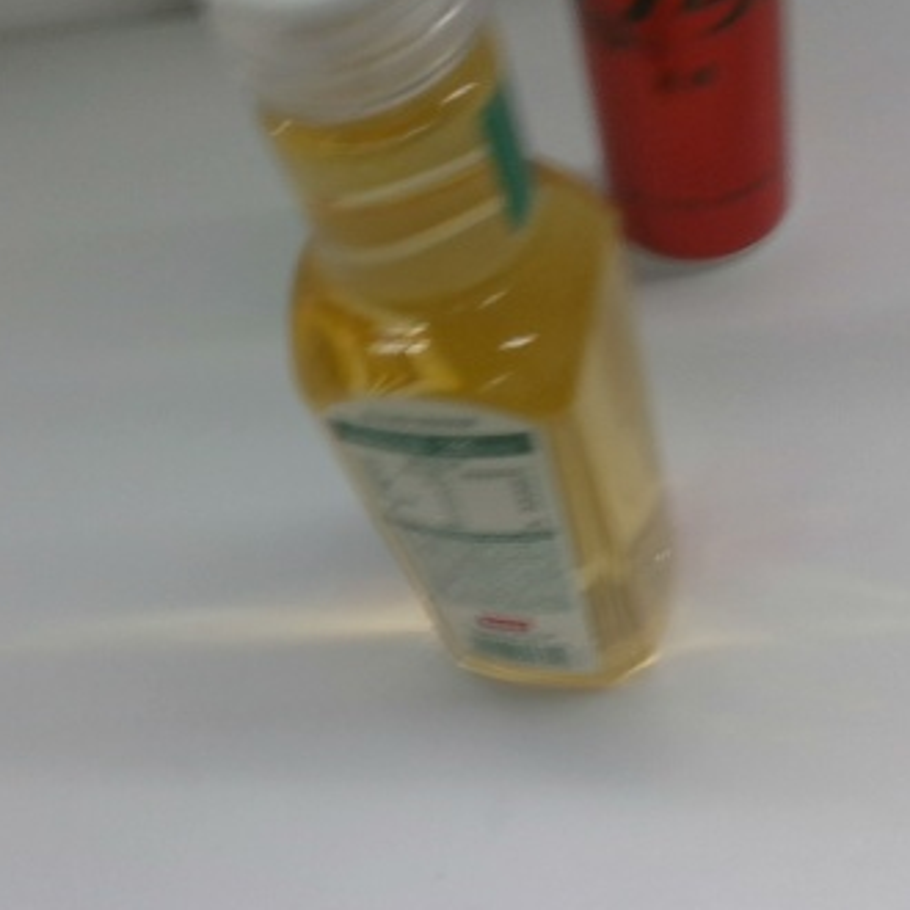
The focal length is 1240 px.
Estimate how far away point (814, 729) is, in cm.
29.4
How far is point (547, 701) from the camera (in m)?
0.317
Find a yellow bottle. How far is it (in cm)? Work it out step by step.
Location: (467, 357)
Edges: (294, 330), (615, 251)
Span in the image = √((615 − 294)² + (330 − 251)²) = 331 px
Physical span ≈ 6.0 cm
Distance from the camera = focal length × physical span ÷ span in the image = 1240 × 6.0 ÷ 331 = 22.5 cm
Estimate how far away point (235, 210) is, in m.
0.466
